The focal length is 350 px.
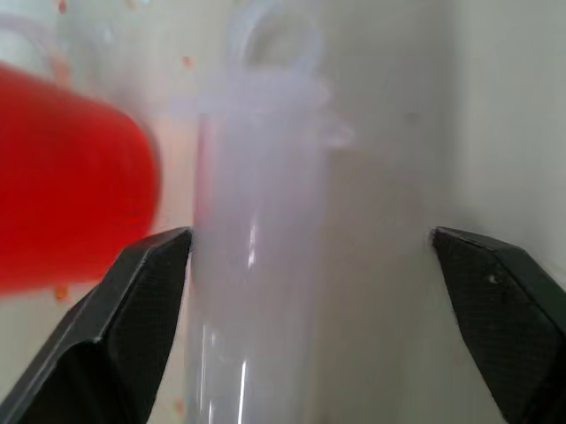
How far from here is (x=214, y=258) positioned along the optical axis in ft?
0.315

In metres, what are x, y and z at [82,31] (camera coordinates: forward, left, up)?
(0.162, 0.091, 0.085)

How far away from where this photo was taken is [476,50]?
0.313 ft

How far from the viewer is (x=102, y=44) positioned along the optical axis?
15.7cm

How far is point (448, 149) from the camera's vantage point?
9.7 centimetres

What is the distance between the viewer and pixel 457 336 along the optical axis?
0.089 m

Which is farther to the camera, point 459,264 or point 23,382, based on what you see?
point 459,264

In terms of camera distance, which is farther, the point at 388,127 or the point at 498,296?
the point at 388,127

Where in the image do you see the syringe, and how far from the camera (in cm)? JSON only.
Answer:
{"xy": [256, 265], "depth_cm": 9.1}

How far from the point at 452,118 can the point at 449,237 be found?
1.37 inches

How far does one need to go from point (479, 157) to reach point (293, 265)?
58mm

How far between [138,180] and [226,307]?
66 millimetres

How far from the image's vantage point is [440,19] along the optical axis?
0.324 feet

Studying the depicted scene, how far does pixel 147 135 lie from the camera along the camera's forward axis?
0.471 feet

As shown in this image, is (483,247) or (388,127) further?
(388,127)

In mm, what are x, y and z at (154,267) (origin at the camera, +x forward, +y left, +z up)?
(73, 26, -12)

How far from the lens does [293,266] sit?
89 millimetres

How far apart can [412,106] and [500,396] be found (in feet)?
0.244
